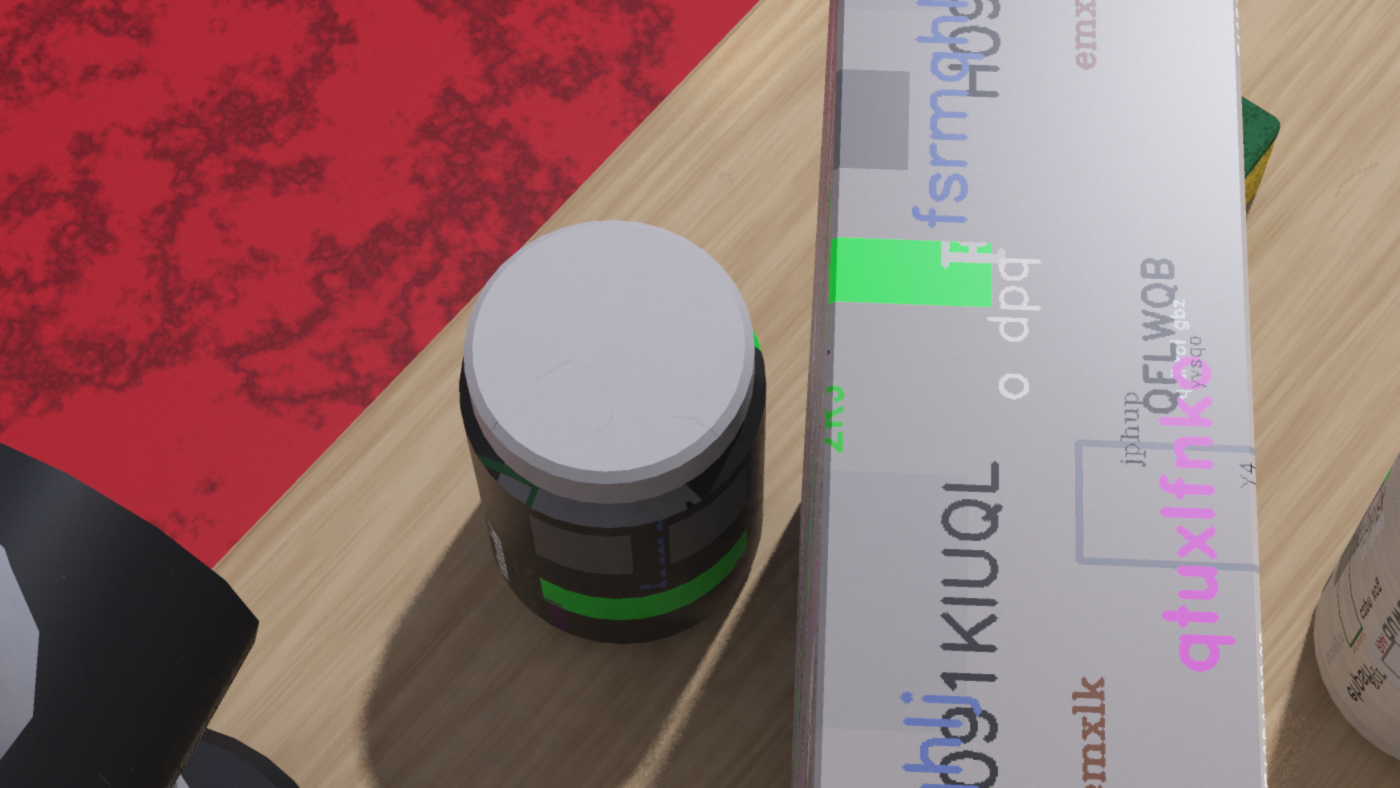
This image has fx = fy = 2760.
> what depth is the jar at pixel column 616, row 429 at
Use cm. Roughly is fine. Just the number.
57
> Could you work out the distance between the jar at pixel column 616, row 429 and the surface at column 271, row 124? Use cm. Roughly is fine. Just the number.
88
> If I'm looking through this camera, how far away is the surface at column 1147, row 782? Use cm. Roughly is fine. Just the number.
32
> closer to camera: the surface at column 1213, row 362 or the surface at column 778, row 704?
surface at column 1213, row 362
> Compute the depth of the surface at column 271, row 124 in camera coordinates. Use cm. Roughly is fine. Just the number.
141
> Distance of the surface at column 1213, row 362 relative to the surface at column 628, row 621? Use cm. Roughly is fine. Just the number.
31
